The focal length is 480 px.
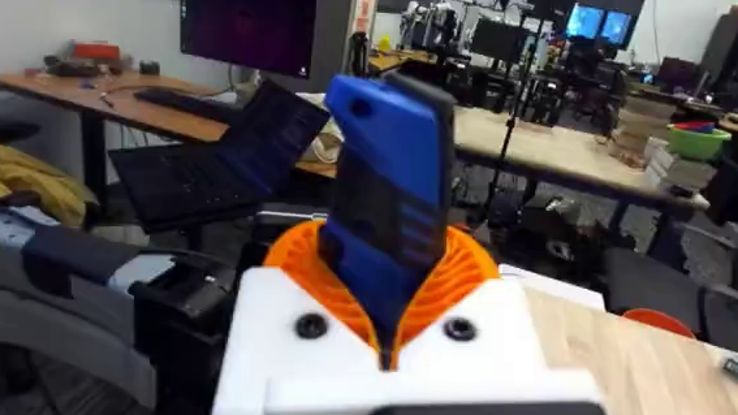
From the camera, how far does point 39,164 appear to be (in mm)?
1528

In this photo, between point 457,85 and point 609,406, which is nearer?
point 609,406

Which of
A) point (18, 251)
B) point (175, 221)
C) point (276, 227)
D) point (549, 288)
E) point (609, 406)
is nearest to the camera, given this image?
point (276, 227)

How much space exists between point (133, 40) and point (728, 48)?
637.0 centimetres

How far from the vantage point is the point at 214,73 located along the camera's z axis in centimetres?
283.9

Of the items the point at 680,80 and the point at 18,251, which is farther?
the point at 680,80

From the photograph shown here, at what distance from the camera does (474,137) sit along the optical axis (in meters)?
2.118

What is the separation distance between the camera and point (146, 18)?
2320 millimetres

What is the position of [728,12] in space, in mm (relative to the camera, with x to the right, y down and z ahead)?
(4350, -2370, 5651)

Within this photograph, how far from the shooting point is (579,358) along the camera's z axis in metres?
0.736

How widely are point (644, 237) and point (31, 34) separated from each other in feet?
10.959

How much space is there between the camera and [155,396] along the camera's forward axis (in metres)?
0.393

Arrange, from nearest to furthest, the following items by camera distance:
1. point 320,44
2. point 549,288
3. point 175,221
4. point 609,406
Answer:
point 609,406, point 175,221, point 549,288, point 320,44

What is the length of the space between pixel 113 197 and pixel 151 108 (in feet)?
3.326

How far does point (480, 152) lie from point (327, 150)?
795 millimetres

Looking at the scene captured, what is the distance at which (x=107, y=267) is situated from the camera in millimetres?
385

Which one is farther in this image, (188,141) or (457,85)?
(457,85)

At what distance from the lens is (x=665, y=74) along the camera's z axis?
5441 millimetres

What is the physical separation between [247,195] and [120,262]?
0.542 metres

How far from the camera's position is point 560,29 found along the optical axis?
18.887ft

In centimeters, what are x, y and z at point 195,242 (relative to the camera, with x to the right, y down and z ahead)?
(-37.1, 7.5, 102.8)

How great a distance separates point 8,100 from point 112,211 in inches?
27.31

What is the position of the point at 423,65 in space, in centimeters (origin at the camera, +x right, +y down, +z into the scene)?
(43.5, -113.5, 376.6)
